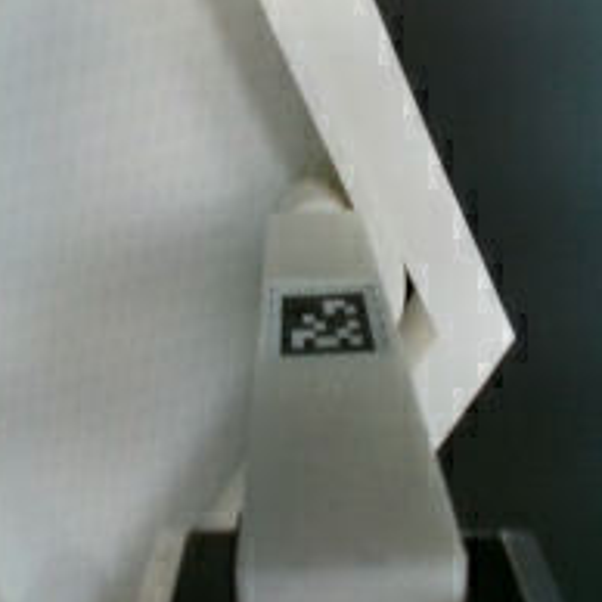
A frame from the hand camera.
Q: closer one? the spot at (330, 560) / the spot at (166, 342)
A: The spot at (330, 560)
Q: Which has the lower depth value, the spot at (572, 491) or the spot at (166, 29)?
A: The spot at (166, 29)
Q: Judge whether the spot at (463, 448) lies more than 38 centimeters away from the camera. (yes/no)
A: No
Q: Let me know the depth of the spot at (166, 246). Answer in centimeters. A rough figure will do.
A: Approximately 19 centimeters
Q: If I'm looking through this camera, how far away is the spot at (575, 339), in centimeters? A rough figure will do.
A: Approximately 20 centimeters
